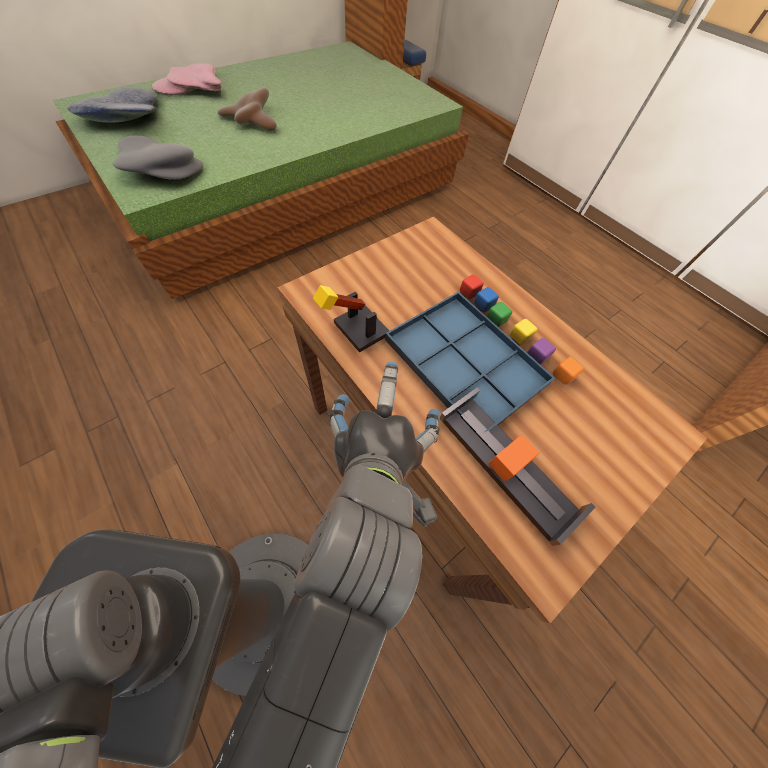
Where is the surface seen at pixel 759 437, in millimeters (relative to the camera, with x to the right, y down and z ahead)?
(1880, 268, 1719)

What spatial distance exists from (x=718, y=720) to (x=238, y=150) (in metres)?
3.090

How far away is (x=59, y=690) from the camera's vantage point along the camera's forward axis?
1.070 feet

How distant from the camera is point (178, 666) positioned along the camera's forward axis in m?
0.512

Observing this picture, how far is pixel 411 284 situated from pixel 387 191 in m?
1.582

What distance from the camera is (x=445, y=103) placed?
2.192m

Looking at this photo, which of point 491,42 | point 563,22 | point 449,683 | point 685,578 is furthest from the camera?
point 491,42

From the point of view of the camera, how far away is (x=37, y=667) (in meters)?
0.334

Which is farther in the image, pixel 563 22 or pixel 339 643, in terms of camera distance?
pixel 563 22

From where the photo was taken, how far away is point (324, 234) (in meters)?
2.199

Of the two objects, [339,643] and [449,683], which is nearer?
[339,643]

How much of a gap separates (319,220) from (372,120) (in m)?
0.649

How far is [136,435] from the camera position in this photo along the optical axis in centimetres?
153.9

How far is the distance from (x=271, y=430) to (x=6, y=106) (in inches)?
96.79

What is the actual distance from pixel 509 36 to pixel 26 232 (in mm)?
3743

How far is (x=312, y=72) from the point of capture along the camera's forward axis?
2.304m

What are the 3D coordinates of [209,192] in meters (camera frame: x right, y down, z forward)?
(-0.828, -0.909, 1.630)

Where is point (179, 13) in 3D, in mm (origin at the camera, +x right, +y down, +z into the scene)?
(-1256, -2275, 2108)

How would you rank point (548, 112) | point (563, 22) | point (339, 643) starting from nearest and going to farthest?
point (339, 643) < point (563, 22) < point (548, 112)

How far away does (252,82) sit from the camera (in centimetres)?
217.9

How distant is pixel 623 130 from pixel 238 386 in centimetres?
265.6

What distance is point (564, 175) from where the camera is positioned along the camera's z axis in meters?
2.438

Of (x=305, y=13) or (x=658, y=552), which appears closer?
(x=658, y=552)
